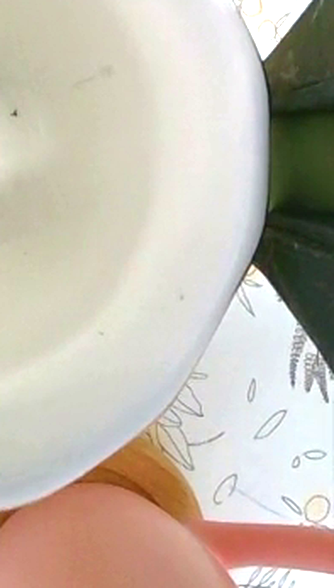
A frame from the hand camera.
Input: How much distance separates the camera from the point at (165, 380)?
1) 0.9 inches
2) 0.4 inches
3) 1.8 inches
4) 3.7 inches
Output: 4)
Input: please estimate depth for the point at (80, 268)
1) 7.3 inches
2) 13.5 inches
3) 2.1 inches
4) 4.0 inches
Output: 4)
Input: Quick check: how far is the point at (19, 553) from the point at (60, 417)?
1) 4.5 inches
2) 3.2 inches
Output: 1)
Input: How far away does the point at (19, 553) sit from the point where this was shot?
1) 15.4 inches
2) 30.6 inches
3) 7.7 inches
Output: 3)
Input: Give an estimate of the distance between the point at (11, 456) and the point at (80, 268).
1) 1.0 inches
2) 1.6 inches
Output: 1)
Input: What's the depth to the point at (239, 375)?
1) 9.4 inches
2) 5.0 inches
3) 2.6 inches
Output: 1)
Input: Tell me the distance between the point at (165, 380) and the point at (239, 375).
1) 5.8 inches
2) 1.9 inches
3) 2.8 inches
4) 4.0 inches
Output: 1)
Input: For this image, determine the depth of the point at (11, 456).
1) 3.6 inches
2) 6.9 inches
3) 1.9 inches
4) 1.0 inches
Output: 1)
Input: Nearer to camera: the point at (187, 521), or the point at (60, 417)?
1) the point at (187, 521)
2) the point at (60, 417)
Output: 2)
